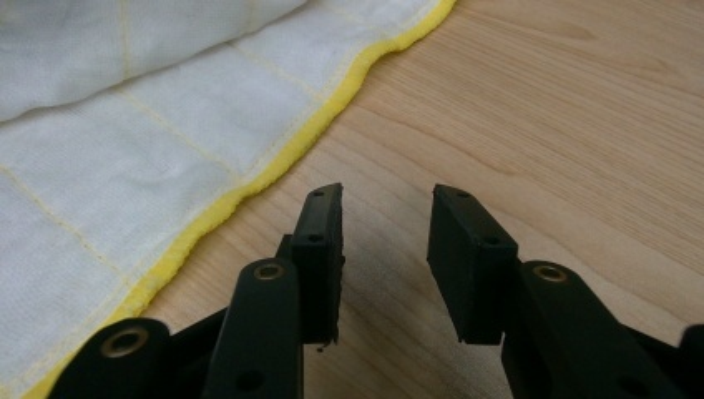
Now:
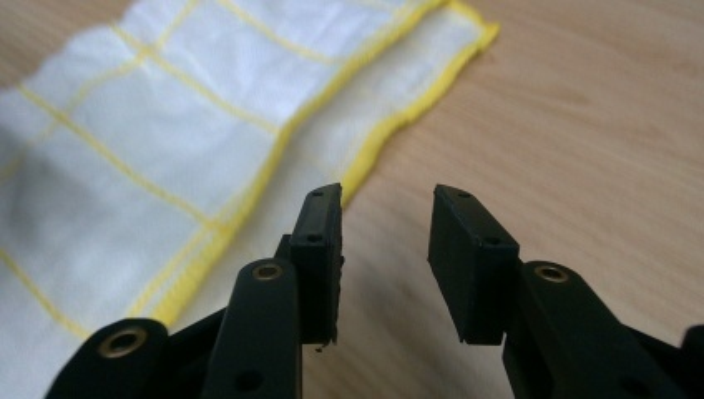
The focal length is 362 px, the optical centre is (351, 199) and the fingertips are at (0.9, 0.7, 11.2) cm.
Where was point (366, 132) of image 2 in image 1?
[354, 54]
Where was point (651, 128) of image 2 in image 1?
[660, 63]
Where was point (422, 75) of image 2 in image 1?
[417, 5]
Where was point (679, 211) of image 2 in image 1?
[689, 145]
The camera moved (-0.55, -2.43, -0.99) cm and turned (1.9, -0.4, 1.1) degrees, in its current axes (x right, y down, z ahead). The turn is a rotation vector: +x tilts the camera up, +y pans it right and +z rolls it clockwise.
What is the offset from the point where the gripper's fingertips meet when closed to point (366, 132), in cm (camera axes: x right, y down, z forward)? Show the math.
In image 1: (354, 54)
Lens distortion: small
Without the rotation = (354, 54) rotated by (-1.9, 0.4, -1.1) degrees = (354, 68)
Parallax in y = 68 - 132 = -64 px
Pixels from centre = 68 - 199 = -131 px
Depth = (focal length × move down - pixels from centre × move ahead) / parallax = (362 × (-2.43) - (-131) × (-0.99)) / (-64) = (-879.66 - 129.69) / (-64) = -1009.35 / (-64) = 15.8 cm
Right of the camera = (x - centre x) × depth / focal length = (366 - 351) × 15.8 / 362 = 0.7 cm
Down from the camera = (y - centre y) × depth / focal length = (132 - 199) × 15.8 / 362 = -2.9 cm
From the fingertips = (right, down, depth) - fingertips = (0.7, -2.9, 15.8) - (0.9, 0.7, 11.2) = (-0.2, -3.6, 4.6) cm
Would closing now pinch that exact spot? no
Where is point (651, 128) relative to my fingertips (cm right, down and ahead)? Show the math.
In image 1: (660, 63)
Lens distortion: small
Without the rotation = (660, 63) rotated by (-1.9, 0.4, -1.1) degrees = (658, 70)
Parallax in y = 70 - 128 = -58 px
Pixels from centre = 70 - 199 = -129 px
Depth = (focal length × move down - pixels from centre × move ahead) / parallax = (362 × (-2.43) - (-129) × (-0.99)) / (-58) = (-879.66 - 127.71) / (-58) = -1007.37 / (-58) = 17.4 cm
Right of the camera ≈ 14.6 cm
Down from the camera ≈ -3.4 cm
From the fingertips = (right, down, depth) - fingertips = (14.6, -3.4, 17.4) - (0.9, 0.7, 11.2) = (13.7, -4.1, 6.2) cm
Would closing now pinch that exact spot? no
